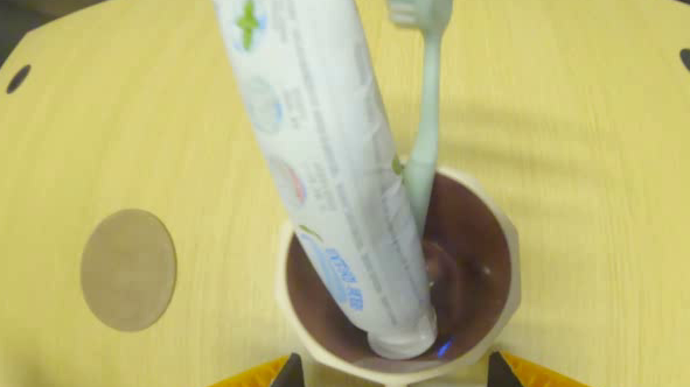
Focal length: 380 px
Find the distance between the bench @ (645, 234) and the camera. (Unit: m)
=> 0.185 m
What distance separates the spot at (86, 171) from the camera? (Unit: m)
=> 0.265 m
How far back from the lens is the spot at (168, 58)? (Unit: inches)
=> 11.7 in
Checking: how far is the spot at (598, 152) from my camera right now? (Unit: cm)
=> 21.1 cm
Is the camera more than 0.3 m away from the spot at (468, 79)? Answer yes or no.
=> no
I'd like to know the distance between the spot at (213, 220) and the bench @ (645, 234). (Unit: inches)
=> 11.2 in
